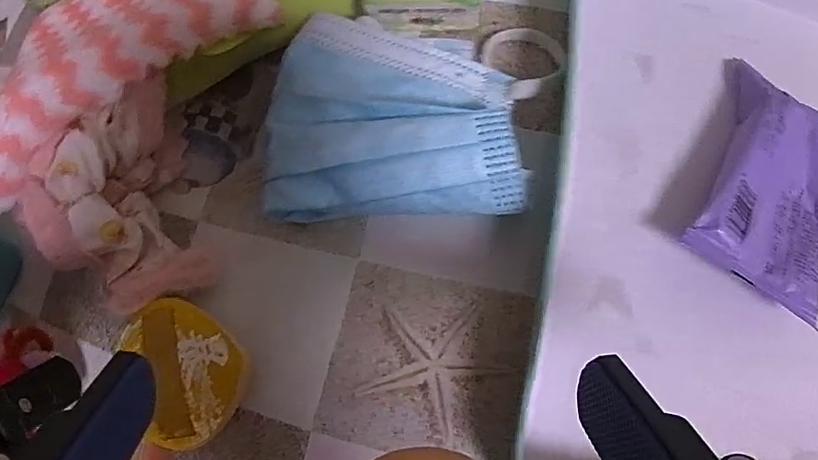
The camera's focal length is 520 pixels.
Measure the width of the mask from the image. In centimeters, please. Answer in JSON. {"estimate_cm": 9}
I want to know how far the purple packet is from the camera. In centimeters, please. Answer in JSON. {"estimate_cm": 14}
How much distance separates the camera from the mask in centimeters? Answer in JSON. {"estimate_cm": 17}
